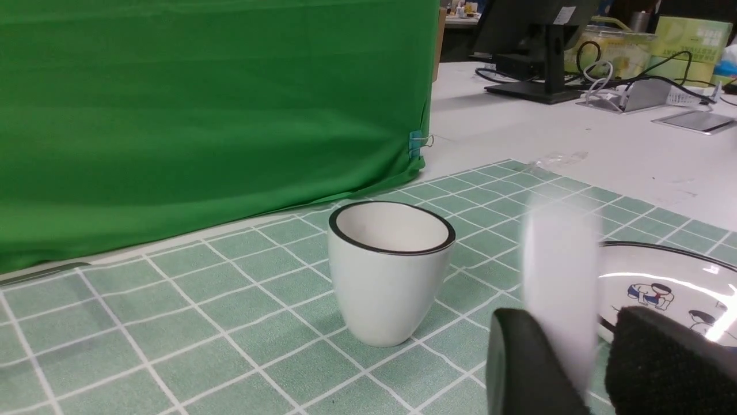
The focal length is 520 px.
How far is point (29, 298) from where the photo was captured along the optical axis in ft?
1.106

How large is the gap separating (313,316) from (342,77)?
0.261m

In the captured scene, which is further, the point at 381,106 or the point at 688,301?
the point at 381,106

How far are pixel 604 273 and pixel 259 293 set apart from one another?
279 millimetres

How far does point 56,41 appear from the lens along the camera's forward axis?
1.123 ft

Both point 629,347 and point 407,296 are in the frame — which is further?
point 407,296

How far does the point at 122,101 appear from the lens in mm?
383

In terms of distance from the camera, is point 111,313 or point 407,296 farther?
point 111,313

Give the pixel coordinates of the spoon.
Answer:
(558, 282)

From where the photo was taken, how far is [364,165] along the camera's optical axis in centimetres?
57.4

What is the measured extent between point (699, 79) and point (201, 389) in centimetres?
191.4

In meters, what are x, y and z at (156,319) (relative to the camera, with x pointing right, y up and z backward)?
(-0.136, -0.067, -0.333)

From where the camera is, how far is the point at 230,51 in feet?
1.394

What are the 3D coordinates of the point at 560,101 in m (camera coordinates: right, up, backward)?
(0.432, 0.256, -1.187)

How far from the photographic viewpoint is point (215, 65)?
1.382 ft

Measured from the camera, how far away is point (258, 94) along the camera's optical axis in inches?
17.96

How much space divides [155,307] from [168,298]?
0.042ft

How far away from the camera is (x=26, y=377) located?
10.84 inches
